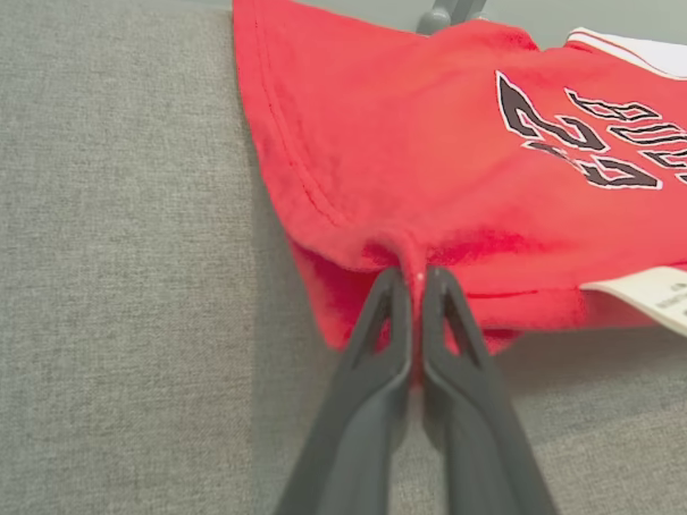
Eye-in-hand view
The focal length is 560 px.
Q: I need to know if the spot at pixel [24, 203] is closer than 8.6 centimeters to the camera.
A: no
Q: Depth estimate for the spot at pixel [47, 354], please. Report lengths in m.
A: 0.180 meters or so.
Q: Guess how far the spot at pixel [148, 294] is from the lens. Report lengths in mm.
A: That's 200 millimeters.
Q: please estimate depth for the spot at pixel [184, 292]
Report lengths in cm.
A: 20.3 centimeters, roughly.
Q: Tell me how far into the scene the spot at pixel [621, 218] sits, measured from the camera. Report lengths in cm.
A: Around 22.2 centimeters.
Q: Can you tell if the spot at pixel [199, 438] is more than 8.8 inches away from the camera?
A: no
